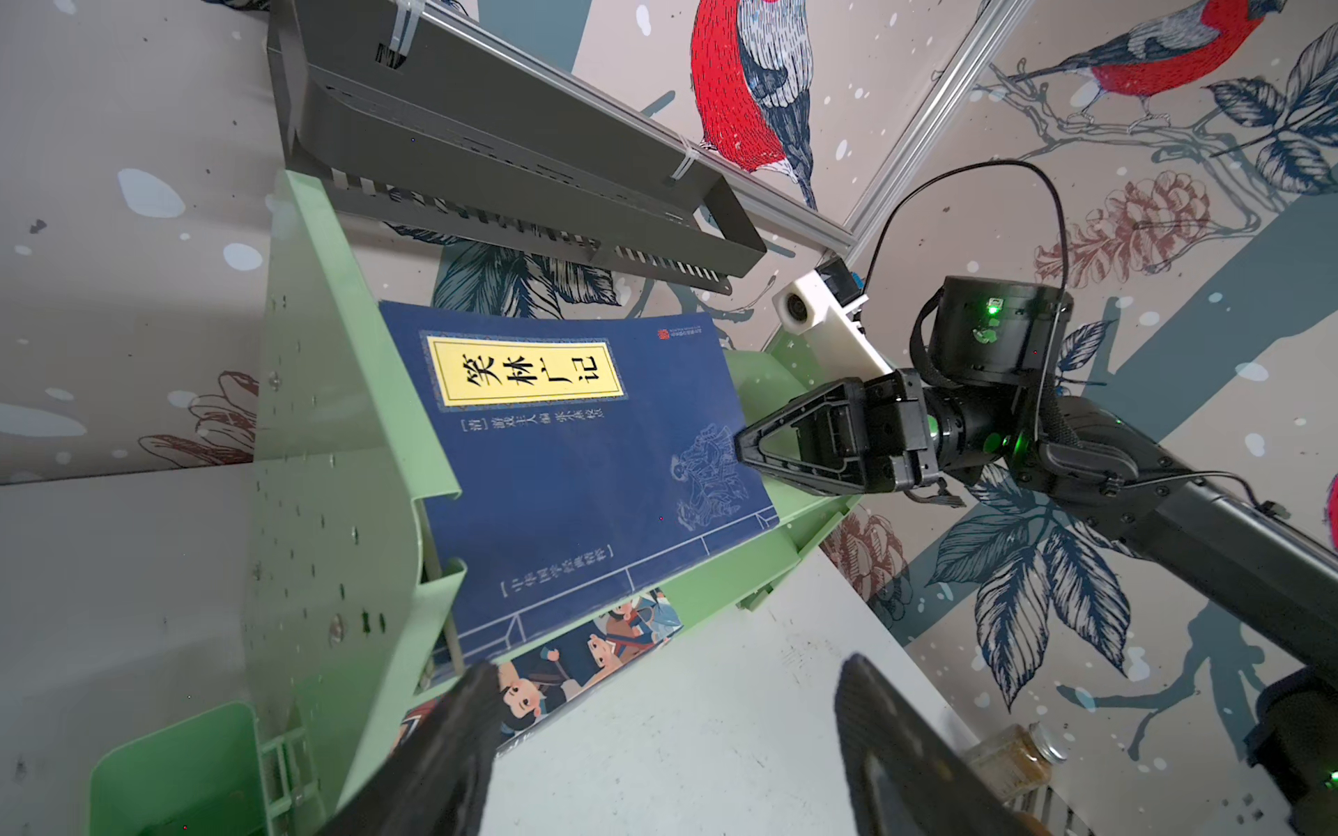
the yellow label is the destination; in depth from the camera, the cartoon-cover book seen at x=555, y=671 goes closer
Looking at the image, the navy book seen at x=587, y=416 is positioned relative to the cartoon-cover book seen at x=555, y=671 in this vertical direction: up.
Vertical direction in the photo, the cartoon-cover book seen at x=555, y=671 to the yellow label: up.
